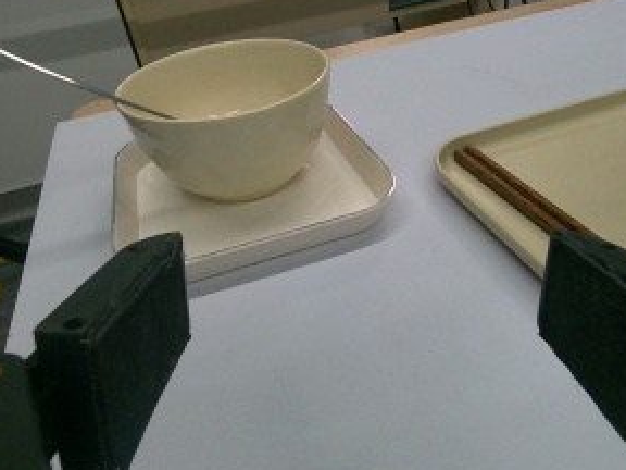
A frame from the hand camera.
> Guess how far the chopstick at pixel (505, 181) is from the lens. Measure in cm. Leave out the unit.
25.9
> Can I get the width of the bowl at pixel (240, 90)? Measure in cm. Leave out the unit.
10.0
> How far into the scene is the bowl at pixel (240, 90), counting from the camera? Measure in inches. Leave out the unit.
12.5
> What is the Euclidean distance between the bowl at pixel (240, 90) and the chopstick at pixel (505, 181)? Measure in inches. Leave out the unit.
7.1
